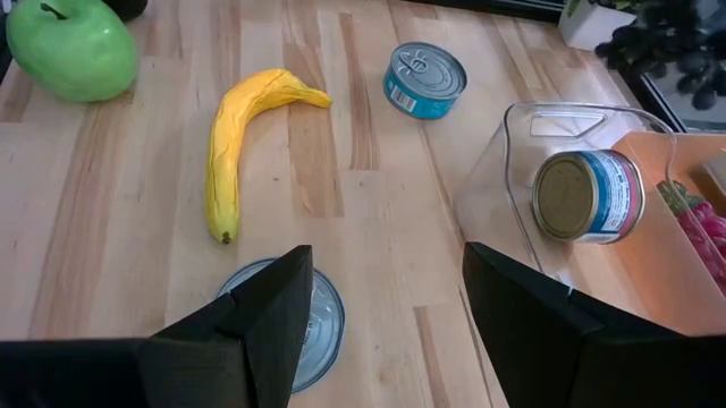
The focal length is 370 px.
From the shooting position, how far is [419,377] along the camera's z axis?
26.3 cm

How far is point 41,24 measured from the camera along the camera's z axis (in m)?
0.253

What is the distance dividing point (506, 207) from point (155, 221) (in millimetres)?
308

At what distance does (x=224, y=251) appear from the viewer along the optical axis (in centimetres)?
27.5

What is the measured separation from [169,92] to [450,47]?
0.338 metres

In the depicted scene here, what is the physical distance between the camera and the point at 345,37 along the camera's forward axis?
433mm

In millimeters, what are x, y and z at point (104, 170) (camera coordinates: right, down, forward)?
(-199, -24, 284)

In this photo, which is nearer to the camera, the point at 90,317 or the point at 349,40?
the point at 90,317

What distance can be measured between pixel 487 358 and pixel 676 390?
264 millimetres

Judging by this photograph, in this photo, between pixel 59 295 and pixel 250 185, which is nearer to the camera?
pixel 59 295

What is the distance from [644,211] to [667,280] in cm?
6.2

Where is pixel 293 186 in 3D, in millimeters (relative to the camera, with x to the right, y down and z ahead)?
(-58, -13, 317)

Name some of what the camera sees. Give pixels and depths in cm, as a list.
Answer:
- tin can [322, 330]: 23.5 cm

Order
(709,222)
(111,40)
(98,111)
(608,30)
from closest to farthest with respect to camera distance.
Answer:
(111,40)
(98,111)
(709,222)
(608,30)

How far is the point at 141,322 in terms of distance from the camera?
0.239 metres

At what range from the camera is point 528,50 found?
51.5 centimetres

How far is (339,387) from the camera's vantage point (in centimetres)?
24.7

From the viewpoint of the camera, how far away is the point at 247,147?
0.325 m
